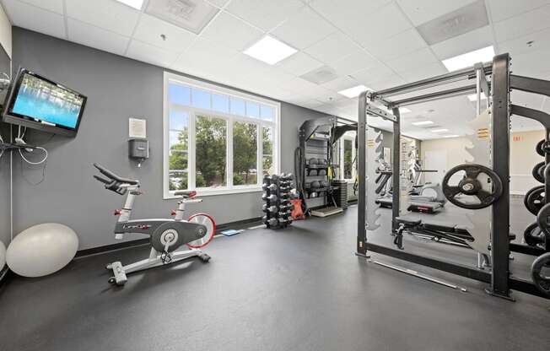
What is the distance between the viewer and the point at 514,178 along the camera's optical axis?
10.7 metres

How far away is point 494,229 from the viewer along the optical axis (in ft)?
7.36

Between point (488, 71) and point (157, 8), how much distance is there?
3.71 meters

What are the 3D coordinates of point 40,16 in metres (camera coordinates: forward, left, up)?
(2.68, 2.74, 1.86)

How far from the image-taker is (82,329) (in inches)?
70.8

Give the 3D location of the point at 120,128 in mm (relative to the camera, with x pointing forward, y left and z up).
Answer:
(3594, 2432, 735)

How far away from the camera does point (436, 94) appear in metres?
3.13

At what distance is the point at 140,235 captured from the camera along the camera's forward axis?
3.78 m

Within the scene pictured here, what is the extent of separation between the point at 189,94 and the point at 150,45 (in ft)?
3.93

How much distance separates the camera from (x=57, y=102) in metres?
2.84

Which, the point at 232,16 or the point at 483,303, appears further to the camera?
the point at 232,16

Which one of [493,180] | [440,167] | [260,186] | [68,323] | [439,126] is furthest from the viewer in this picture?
[440,167]

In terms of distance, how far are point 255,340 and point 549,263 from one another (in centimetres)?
265

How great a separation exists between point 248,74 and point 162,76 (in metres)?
1.52

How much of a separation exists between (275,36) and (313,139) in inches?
153

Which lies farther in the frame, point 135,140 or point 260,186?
point 260,186

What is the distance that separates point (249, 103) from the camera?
5422 mm

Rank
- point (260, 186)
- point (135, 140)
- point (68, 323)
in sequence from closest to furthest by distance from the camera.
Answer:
point (68, 323), point (135, 140), point (260, 186)

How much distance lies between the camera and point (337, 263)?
3.06m

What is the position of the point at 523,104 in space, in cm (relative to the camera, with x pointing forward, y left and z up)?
(600, -652, 187)

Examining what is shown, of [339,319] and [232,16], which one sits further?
[232,16]

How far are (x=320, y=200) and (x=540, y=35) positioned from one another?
5.32 m

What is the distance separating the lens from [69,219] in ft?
10.4
